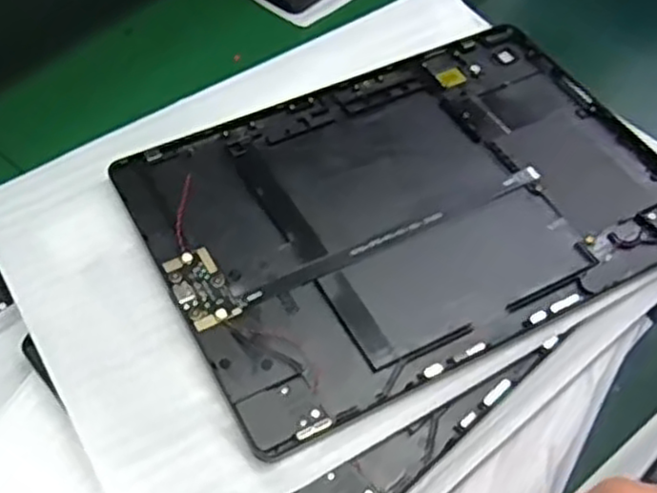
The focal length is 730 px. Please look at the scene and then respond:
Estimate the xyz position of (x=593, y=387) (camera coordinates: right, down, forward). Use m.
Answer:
(0.112, 0.060, 0.329)

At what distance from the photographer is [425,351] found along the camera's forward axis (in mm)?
307

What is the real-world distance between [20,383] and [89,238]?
7.0 centimetres

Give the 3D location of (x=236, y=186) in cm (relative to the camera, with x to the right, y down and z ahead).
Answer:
(-4.5, -2.9, 34.8)

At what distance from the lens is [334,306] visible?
315 millimetres

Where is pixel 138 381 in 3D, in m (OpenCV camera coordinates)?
(-0.074, 0.053, 0.280)

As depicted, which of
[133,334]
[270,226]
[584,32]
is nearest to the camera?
[133,334]

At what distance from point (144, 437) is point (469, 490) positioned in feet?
0.416

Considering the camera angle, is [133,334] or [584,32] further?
[584,32]

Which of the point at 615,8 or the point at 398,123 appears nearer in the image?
the point at 398,123

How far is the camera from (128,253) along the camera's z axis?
0.315 m

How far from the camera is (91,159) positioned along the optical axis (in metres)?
0.358

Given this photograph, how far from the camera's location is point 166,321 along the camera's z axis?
0.298m

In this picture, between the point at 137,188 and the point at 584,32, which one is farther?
the point at 584,32

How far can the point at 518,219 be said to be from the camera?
0.355 metres

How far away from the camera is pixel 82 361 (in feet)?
0.921

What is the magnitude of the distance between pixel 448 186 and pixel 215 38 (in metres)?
0.217

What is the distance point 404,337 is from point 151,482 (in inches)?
4.66

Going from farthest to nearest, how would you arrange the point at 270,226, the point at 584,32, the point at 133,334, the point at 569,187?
the point at 584,32 > the point at 569,187 > the point at 270,226 > the point at 133,334

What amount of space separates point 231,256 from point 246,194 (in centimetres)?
3.7

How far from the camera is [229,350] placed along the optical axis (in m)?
0.295

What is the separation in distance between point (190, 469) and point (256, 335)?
0.063 meters

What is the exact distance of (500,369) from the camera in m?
0.306
